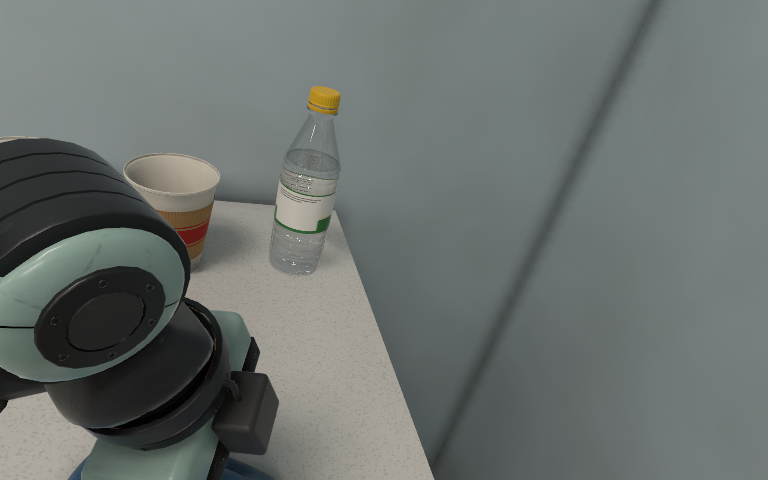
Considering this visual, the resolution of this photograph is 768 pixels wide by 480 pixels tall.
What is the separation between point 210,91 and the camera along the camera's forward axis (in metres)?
0.62

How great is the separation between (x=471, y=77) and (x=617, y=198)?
29.0 centimetres

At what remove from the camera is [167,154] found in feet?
1.75

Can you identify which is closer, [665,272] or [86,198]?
[86,198]

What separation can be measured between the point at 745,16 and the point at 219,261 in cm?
68.8

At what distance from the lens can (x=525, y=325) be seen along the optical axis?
3.091 feet

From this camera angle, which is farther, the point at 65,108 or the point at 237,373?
the point at 65,108

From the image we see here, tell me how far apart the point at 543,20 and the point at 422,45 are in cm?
17.6

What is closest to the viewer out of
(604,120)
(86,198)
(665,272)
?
(86,198)

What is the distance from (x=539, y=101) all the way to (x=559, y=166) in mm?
132

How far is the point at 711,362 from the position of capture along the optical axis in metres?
0.60

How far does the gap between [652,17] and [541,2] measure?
181mm

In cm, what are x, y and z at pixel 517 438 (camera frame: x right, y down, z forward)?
(25.4, 37.8, 94.4)

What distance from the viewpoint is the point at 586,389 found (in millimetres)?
789

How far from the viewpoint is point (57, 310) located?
13.9cm

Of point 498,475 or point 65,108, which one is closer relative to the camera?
point 65,108

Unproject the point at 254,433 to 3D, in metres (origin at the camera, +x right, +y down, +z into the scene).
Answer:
(-0.064, 0.095, 0.244)

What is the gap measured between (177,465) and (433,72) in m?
0.59

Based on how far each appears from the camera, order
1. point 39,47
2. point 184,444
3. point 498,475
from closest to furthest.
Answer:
1. point 184,444
2. point 39,47
3. point 498,475

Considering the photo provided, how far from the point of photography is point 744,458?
561 millimetres

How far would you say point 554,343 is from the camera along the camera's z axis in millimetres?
864

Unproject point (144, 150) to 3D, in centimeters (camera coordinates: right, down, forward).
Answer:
(-30.9, -11.5, 63.8)

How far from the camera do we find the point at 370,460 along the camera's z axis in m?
0.41
